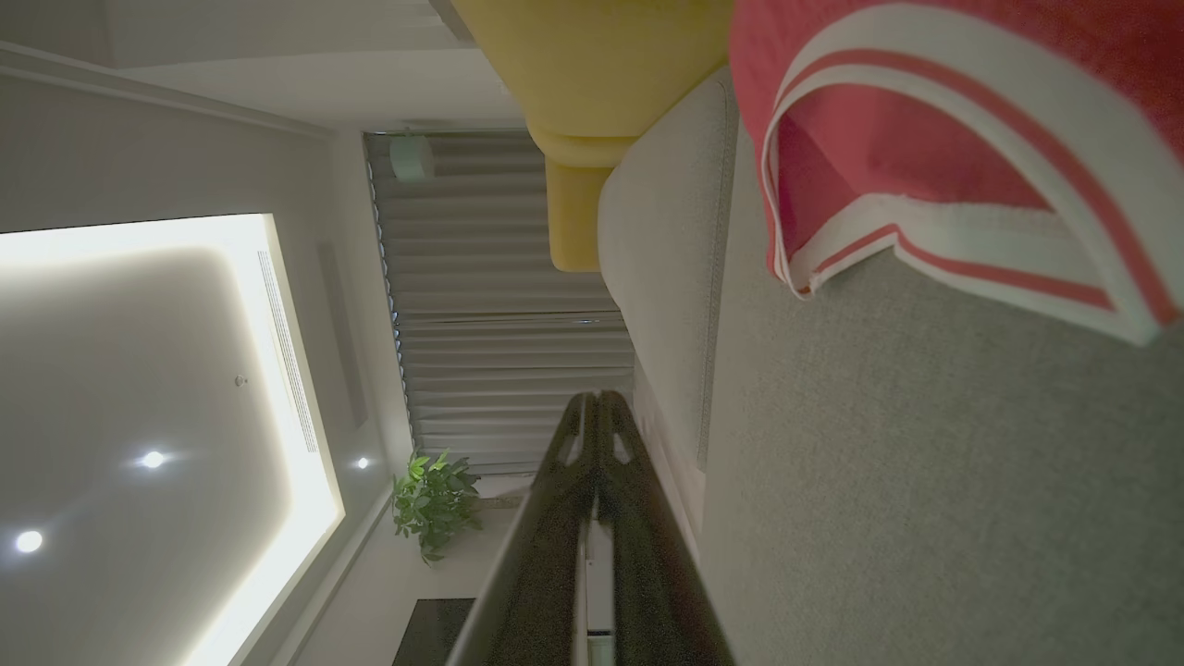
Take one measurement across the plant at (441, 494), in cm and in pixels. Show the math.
Actual size ≈ 68.1 cm
Edge pixels: (397, 530), (470, 473)
Size in the image = √((470 - 397)² + (530 - 473)²) = 93 px
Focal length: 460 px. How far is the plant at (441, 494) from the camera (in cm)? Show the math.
Distance from the camera = focal length · actual size / size in the image = 460 · 68.1 / 93 = 336.8 cm
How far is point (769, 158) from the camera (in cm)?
17.4
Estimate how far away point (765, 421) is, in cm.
28.4
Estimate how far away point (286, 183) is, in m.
2.70
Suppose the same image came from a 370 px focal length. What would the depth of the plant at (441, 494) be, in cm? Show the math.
Distance from the camera = focal length · actual size / size in the image = 370 · 68.1 / 93 = 270.9 cm
